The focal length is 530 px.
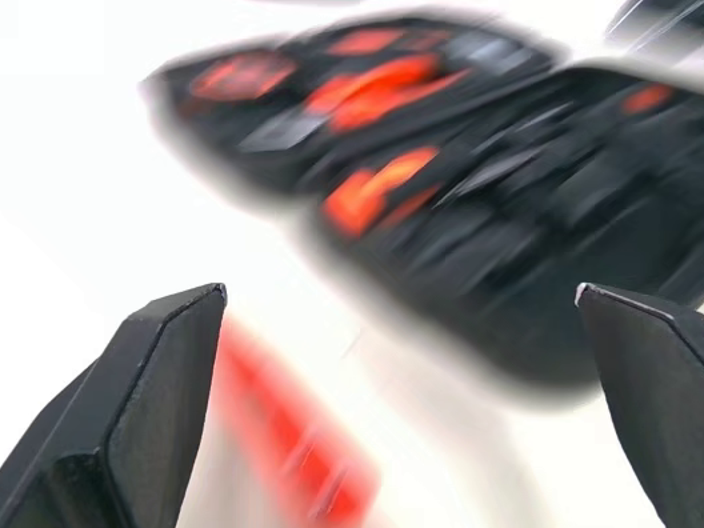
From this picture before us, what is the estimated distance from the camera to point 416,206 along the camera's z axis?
0.195 metres

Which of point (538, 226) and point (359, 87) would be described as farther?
point (359, 87)

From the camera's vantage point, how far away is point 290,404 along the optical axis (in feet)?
0.449

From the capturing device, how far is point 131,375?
67mm

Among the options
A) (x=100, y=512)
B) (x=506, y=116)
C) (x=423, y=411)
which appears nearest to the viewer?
(x=100, y=512)

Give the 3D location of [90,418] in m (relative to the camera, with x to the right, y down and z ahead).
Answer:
(-0.031, 0.018, 0.061)

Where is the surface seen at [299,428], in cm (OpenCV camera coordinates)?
(-1.3, 4.1, 13.1)

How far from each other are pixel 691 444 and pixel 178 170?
0.211 meters

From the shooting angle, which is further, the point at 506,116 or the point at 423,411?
the point at 506,116

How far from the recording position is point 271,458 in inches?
4.86

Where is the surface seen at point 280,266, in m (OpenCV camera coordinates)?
(-0.024, 0.001, 0.182)

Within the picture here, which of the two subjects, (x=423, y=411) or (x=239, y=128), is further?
(x=239, y=128)

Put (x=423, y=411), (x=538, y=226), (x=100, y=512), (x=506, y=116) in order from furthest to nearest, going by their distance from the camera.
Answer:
(x=506, y=116), (x=538, y=226), (x=423, y=411), (x=100, y=512)

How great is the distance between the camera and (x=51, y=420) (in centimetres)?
6.2

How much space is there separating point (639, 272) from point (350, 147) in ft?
0.396

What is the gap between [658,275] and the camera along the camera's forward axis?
0.558ft

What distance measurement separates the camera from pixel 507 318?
16.2 cm

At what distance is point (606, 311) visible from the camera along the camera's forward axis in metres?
0.094

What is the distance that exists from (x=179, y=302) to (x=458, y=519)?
0.257 feet

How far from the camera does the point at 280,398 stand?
0.455 feet

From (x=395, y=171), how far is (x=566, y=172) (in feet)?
0.230

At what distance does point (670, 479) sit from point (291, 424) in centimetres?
8.5

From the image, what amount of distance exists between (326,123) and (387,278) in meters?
0.099
